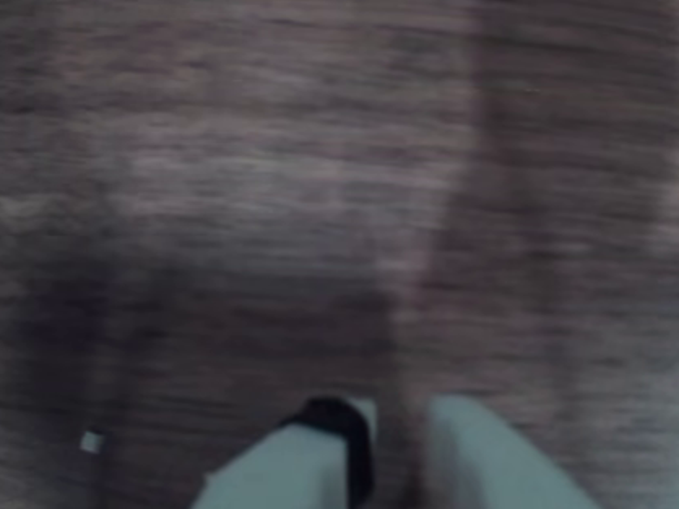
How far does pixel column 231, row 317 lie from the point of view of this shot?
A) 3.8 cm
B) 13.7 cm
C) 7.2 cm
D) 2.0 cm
B
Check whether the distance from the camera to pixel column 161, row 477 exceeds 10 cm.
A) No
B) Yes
B
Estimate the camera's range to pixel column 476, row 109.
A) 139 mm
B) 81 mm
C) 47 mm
A
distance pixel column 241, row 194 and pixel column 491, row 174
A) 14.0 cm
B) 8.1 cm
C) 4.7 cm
C
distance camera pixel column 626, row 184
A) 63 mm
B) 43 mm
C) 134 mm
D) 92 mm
C
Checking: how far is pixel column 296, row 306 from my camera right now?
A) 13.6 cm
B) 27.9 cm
A
